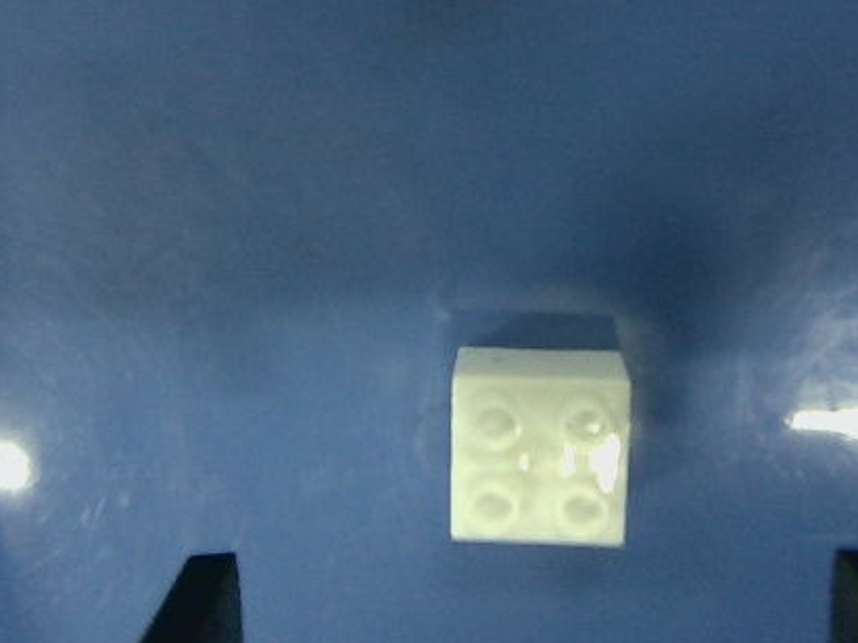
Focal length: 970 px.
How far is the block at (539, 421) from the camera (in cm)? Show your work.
Physical size ≈ 3.7 cm
Endpoints: (536, 542), (542, 352)
Size in the image = √((542 - 536)² + (542 - 352)²) = 190 px
Depth = focal length · physical size / size in the image = 970 · 3.7 / 190 = 18.9 cm
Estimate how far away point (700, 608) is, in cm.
21.9
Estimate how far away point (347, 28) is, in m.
0.20
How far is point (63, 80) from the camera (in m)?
0.21
